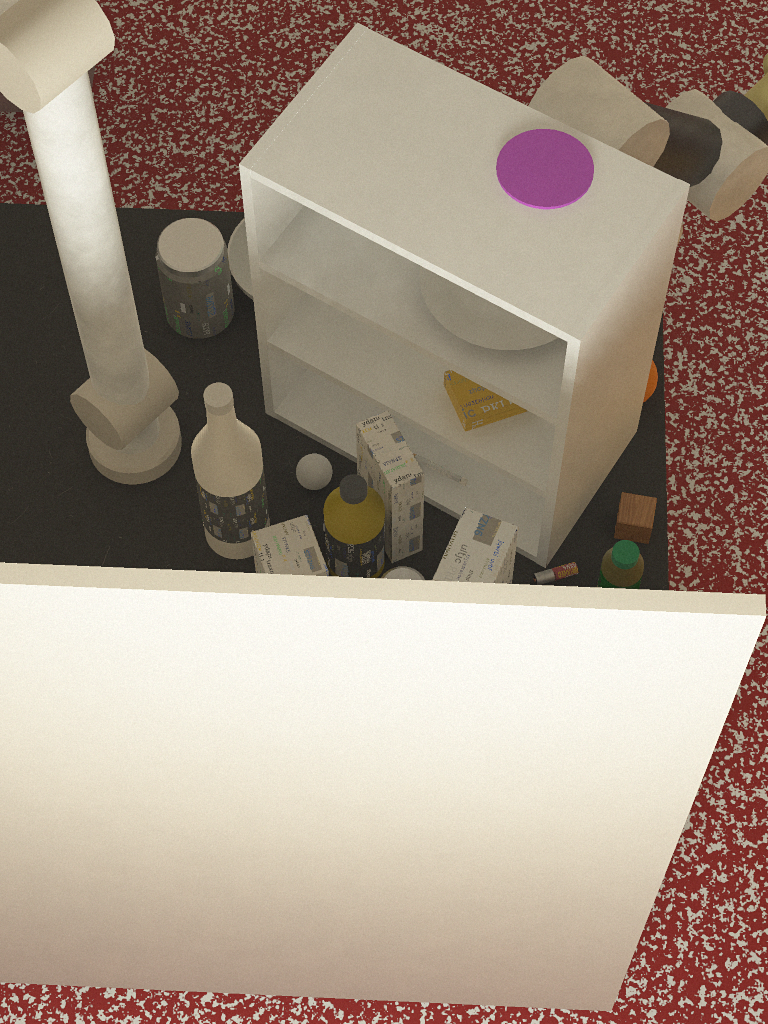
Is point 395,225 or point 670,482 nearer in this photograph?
point 395,225

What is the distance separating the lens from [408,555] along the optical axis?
2295 mm

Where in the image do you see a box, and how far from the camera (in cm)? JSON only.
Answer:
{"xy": [393, 482], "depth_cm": 213.7}

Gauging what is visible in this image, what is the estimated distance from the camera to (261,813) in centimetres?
217.0

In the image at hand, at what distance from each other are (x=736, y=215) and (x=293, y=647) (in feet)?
6.484

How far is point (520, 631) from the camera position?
1.723m

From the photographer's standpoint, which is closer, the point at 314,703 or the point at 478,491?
the point at 314,703

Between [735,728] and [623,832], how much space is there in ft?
3.028

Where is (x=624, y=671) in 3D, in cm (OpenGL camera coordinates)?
(21.6, -14.4, -178.7)

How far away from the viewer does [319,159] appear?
197.0cm

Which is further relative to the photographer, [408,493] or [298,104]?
[408,493]

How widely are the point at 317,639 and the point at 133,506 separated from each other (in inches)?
24.77

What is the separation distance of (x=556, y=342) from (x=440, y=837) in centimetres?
57.3

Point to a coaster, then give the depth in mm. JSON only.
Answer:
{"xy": [545, 169], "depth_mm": 1959}

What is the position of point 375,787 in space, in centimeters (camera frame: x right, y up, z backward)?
(-0.9, -28.9, -208.1)

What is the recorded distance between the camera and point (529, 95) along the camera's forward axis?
3635 mm

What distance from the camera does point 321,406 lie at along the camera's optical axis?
2378 millimetres

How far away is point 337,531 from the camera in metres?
2.173

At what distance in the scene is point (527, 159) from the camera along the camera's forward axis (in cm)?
196.5
